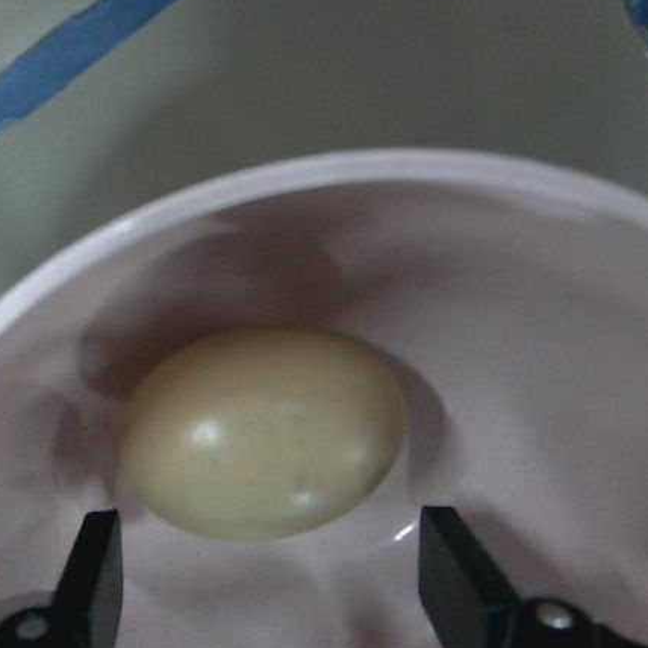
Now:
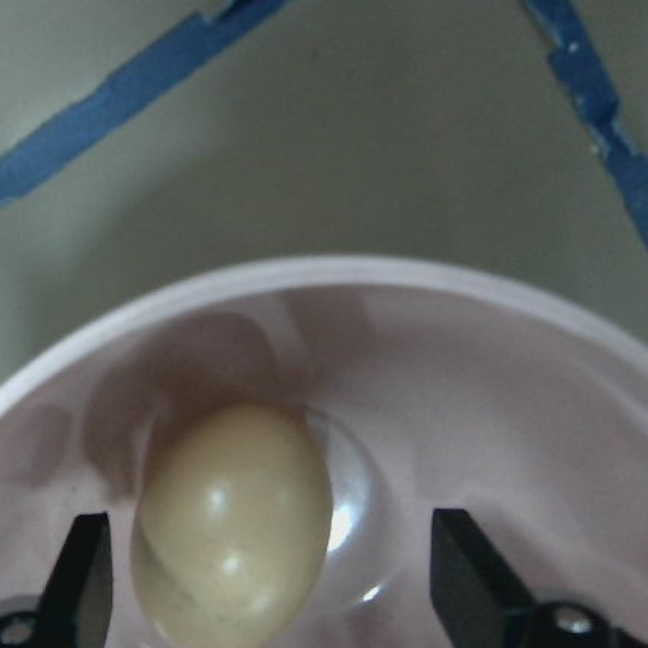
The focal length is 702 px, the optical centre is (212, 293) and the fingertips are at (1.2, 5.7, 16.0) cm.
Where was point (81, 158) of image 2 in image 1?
[85, 74]
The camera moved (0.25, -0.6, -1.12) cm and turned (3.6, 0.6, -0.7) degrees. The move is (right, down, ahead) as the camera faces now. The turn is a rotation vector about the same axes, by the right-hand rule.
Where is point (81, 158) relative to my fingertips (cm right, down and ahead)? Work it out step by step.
Match in image 1: (85, 74)
Lens distortion: small
Corrected for the turn = (85, 74) rotated by (-3.6, -0.6, 0.7) degrees = (82, 120)
Parallax in y = 120 - 158 = -38 px
Pixels from centre = 120 - 293 = -173 px
Depth = (focal length * move down - pixels from centre * move ahead) / parallax = (702 * (-0.6) - (-173) * (-1.12)) / (-38) = (-421.2 - 193.76) / (-38) = -614.96 / (-38) = 16.2 cm
Right of the camera = (x - centre x) * depth / focal length = (81 - 212) * 16.2 / 702 = -3.0 cm
Down from the camera = (y - centre y) * depth / focal length = (158 - 293) * 16.2 / 702 = -3.1 cm
Offset = (right, down, depth) - fingertips = (-3.0, -3.1, 16.2) - (1.2, 5.7, 16.0) = (-4.2, -8.8, 0.2) cm
Between the fingers? no
